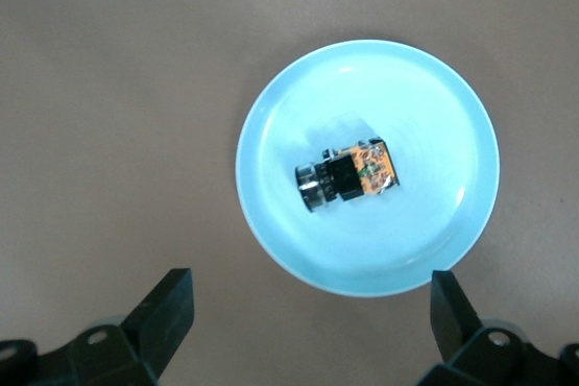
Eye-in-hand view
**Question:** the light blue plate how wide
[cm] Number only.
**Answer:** 18.8

